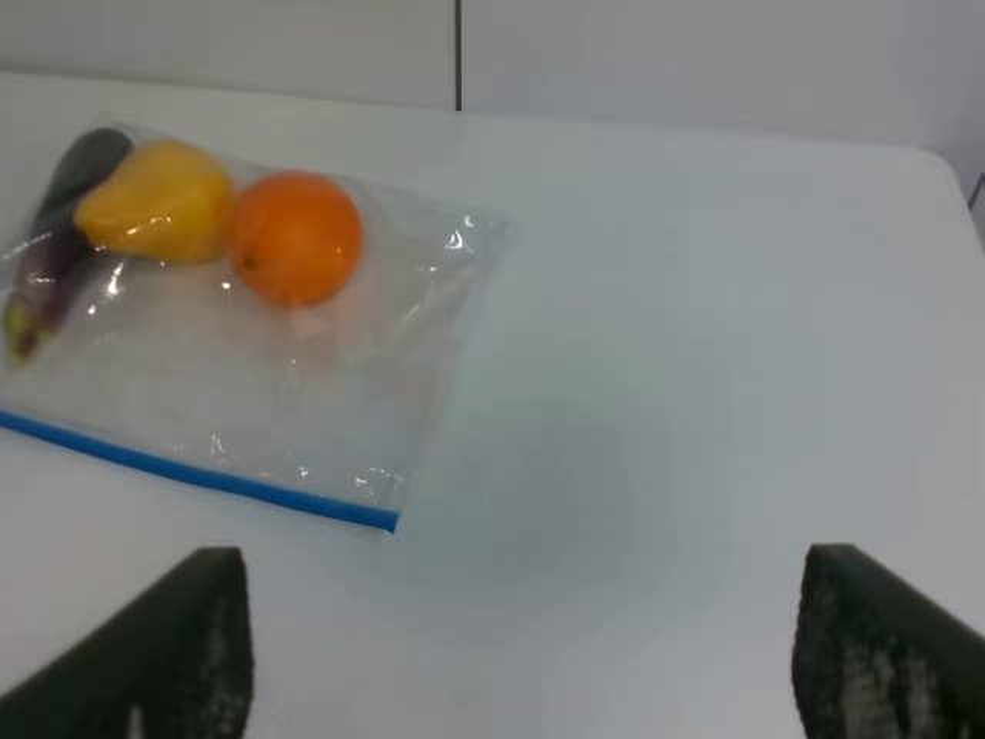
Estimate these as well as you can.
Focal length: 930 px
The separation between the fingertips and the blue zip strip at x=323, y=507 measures thirty-three centimetres.
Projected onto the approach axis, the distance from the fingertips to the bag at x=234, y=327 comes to forty centimetres.
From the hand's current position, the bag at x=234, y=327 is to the left.
